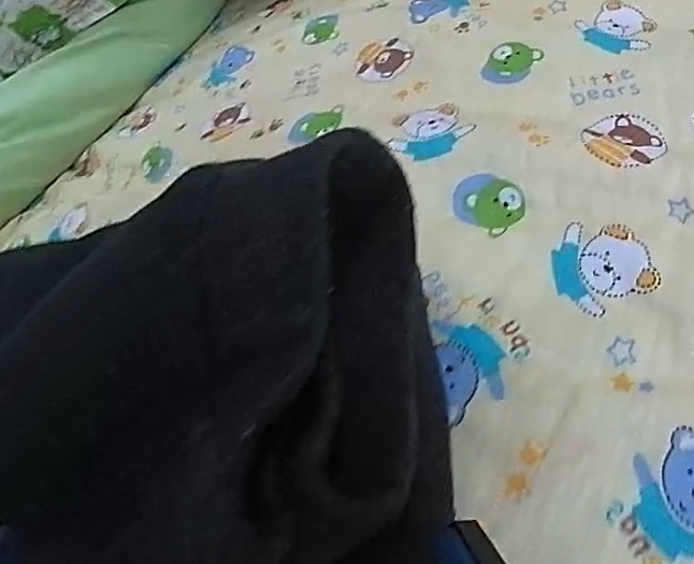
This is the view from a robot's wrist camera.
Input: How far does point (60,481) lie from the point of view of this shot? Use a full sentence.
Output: The camera's distance to point (60,481) comes out to 13.6 cm.
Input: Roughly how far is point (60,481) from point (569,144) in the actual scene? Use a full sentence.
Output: The segment joining point (60,481) and point (569,144) has a length of 18.9 cm.
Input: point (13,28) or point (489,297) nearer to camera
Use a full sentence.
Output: Out of point (13,28) and point (489,297), closest to the camera is point (489,297).
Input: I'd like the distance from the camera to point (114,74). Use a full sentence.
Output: From the viewpoint of this photo, point (114,74) is 40.0 cm away.
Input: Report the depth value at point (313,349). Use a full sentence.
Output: In camera coordinates, point (313,349) has a depth of 12.1 cm.
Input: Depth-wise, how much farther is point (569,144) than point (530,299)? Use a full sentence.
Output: The distance from the camera to point (569,144) exceeds that to point (530,299) by 3.0 cm.
